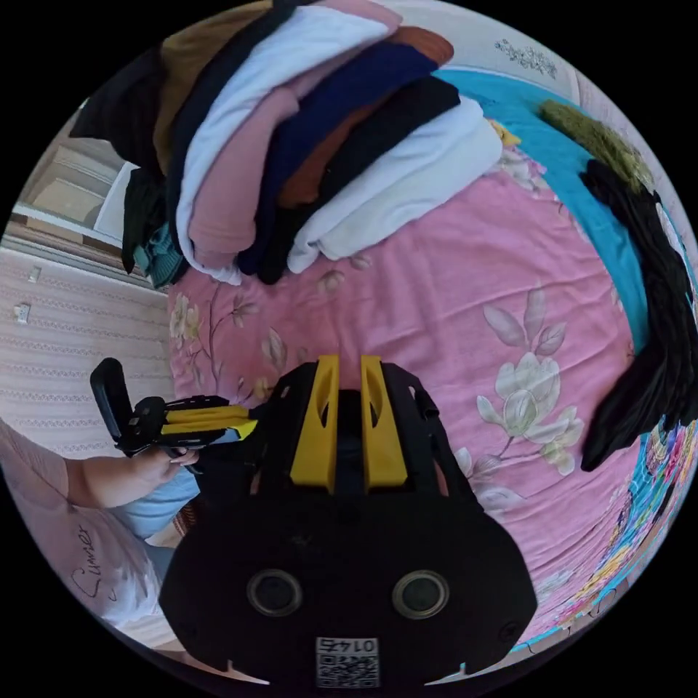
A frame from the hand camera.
From where the picture was taken, the spot at 289,193 is about 14.4 centimeters away.
The range from the camera to the spot at 354,271 is 22.9 centimeters.
From the lens, the spot at 520,443 is about 15.8 centimeters away.
The camera is separated from the spot at 504,339 by 17.1 centimeters.
Seen from the camera, the spot at 402,193 lies at a depth of 17.1 centimeters.
When the spot at 233,358 and the spot at 265,215 are compared by camera distance, the farther is the spot at 233,358.
